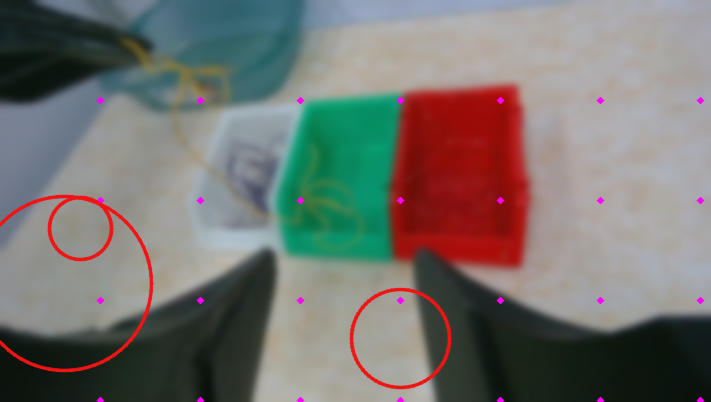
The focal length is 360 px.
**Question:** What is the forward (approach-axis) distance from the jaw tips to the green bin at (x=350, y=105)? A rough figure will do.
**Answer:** Approx. 28cm.

